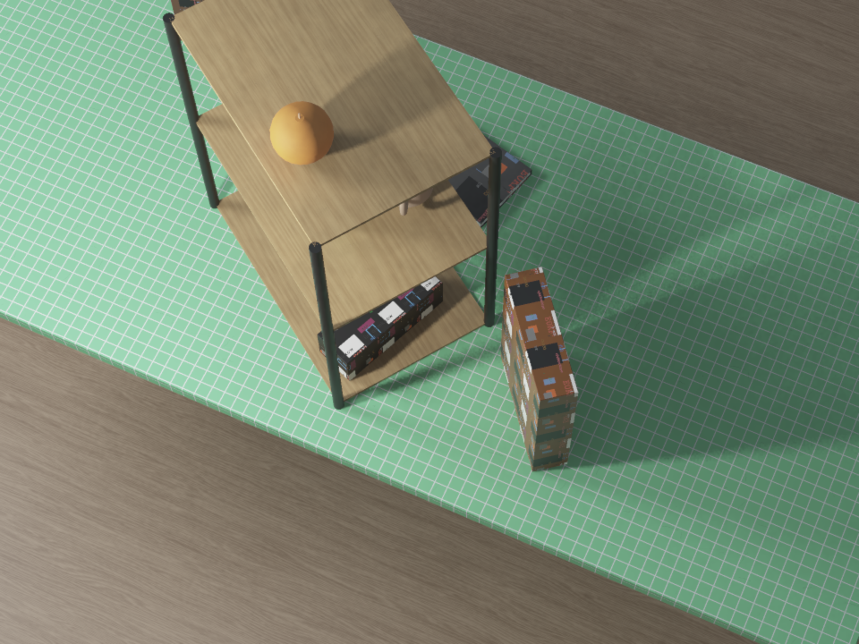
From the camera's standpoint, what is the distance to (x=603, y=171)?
121.32 inches

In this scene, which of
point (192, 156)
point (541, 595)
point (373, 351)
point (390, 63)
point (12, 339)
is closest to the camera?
point (390, 63)

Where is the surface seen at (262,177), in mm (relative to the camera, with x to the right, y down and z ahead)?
(-249, -216, 2771)

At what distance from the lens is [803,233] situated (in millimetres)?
3029

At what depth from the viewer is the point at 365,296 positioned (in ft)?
8.81

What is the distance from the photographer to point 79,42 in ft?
10.50

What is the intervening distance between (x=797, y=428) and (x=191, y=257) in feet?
3.30

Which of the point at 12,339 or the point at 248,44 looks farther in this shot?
the point at 12,339

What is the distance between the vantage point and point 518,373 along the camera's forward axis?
2.77m

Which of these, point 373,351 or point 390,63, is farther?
point 373,351

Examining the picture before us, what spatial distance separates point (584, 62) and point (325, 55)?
1.79 meters

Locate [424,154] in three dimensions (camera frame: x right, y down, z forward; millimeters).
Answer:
(-7, -224, 2476)

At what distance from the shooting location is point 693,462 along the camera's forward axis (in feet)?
9.40

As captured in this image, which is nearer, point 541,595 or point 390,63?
point 390,63

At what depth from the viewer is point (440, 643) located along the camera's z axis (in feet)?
12.08

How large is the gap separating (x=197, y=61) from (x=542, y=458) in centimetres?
79.5

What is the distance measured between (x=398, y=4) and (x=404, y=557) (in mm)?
1337

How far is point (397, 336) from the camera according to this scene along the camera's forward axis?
294.0cm

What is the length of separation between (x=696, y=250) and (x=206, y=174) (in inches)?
31.51

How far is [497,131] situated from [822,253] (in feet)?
1.88

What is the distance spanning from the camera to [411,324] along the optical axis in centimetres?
294.5

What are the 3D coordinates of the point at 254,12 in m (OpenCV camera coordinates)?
(-0.242, -0.430, 2.575)

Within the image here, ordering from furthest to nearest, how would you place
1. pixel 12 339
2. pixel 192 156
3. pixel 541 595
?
pixel 12 339, pixel 541 595, pixel 192 156
